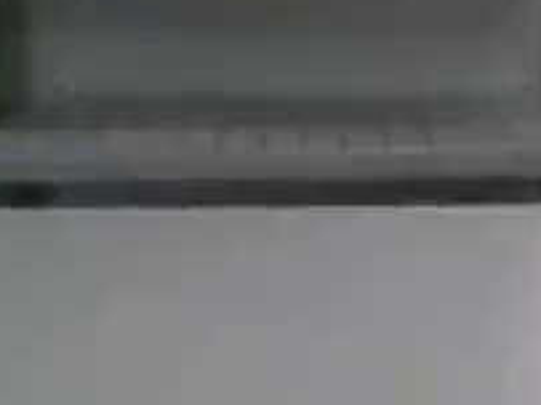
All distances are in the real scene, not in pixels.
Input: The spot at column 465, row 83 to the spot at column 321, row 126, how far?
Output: about 0.32 m
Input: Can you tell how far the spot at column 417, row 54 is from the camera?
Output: about 1.47 m
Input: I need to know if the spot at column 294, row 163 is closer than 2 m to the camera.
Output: yep
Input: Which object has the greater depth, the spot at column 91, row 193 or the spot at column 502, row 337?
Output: the spot at column 91, row 193
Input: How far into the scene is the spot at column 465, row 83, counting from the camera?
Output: about 1.48 m
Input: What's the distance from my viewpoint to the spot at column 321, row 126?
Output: about 1.32 m
